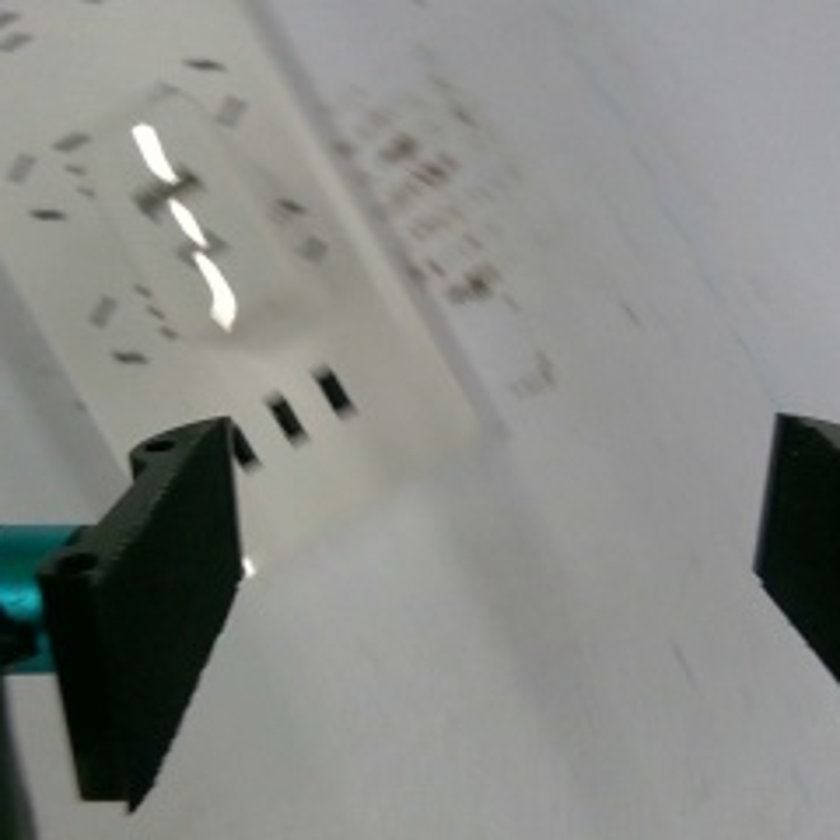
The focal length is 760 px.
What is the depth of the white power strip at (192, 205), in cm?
19.2
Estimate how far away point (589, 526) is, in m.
0.226
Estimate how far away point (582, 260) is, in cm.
22.5
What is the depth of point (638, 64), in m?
0.224
